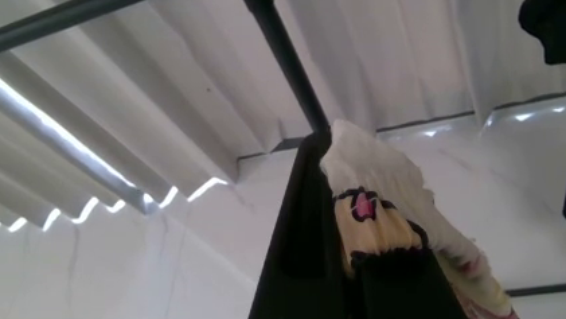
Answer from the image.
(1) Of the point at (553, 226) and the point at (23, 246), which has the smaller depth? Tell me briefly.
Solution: That's the point at (553, 226).
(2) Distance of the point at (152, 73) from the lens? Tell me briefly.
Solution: Maybe 4.3 feet.
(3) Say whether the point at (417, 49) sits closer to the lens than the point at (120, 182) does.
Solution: Yes
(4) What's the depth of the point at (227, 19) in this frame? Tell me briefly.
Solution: 4.1 feet or so.
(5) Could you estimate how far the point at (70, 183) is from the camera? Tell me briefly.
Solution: Somewhere near 5.8 feet.
